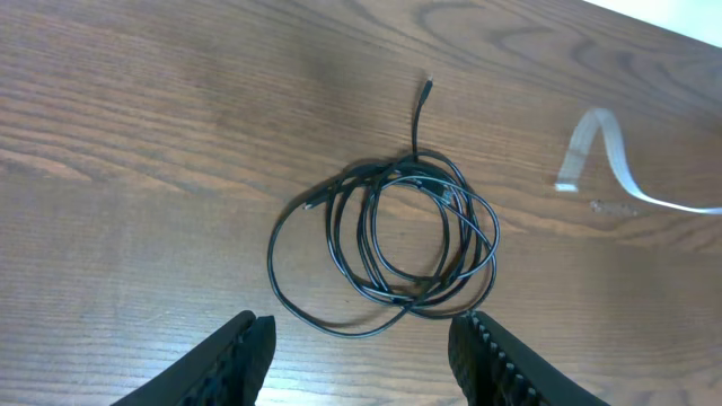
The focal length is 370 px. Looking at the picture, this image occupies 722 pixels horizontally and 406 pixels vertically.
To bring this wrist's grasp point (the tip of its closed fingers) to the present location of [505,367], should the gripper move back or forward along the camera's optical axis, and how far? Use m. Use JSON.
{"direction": "back", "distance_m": 0.029}

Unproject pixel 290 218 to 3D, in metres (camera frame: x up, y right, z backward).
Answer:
(-0.015, -0.071, -0.357)

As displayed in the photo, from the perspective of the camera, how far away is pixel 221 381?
61 millimetres

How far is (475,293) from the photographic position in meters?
0.403

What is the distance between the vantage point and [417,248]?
1.285 feet

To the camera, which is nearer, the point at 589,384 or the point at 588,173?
the point at 589,384

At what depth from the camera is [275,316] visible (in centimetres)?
33.9

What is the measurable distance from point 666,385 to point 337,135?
20.36 inches

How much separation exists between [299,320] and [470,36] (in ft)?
1.285

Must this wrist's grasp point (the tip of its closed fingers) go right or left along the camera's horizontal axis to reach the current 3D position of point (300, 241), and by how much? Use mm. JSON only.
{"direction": "left", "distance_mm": 60}

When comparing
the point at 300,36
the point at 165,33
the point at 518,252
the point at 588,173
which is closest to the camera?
the point at 165,33

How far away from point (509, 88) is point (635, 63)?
0.245 m

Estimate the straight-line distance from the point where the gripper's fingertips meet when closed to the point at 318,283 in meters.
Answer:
0.267

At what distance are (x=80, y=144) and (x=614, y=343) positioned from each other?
2.011 ft

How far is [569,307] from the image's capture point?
0.437m

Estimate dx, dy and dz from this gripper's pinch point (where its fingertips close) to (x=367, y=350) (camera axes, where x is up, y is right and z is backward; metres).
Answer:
(-0.110, 0.004, -0.264)

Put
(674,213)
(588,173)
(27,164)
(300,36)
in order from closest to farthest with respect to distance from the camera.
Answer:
(27,164)
(300,36)
(588,173)
(674,213)

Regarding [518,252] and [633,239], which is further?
[633,239]

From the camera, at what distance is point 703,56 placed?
59.4 centimetres

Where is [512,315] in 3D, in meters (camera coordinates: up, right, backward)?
(-0.127, 0.168, -0.413)

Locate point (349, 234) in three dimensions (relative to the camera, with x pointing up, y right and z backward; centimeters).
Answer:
(-3.1, -1.5, -37.2)

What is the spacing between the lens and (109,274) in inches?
11.99

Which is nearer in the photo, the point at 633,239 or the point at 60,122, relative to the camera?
the point at 60,122

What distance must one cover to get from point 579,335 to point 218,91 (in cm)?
48.7

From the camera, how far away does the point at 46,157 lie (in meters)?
0.304

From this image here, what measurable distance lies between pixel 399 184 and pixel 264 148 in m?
0.144

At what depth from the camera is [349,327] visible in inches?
14.05
